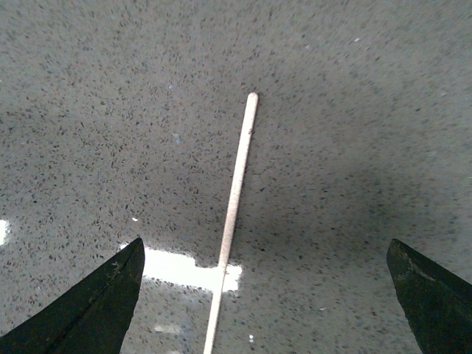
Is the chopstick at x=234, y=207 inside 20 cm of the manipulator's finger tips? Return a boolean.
True

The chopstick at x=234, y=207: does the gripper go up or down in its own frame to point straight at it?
Down

